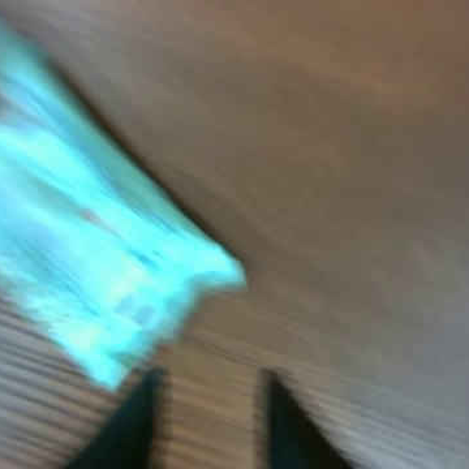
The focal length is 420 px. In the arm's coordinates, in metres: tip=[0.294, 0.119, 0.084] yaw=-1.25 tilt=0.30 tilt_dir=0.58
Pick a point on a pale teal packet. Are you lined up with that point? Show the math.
Pale teal packet: pixel (13, 176)
Where the gripper would land: (228, 280)
Offset right in the picture ≈ -0.091 m
Offset up in the picture ≈ 0.046 m
Picture right, in the arm's axes = (cos(yaw), sin(yaw)) = (cos(-1.25), sin(-1.25)) = (0.315, -0.949)
Picture up, in the arm's axes = (-sin(yaw), cos(yaw)) = (0.949, 0.315)
Move = offset right · picture right + offset up · picture up = -0.091 · (0.315, -0.949) + 0.046 · (0.949, 0.315) = (0.015, 0.101) m
Target = tip + move = (0.294, 0.119) + (0.015, 0.101) = (0.309, 0.220) m
Length of the move = √(0.015² + 0.101²) = 0.102 m
Lined up (within 0.02 m)? 0.102 ≥ 0.02, so no
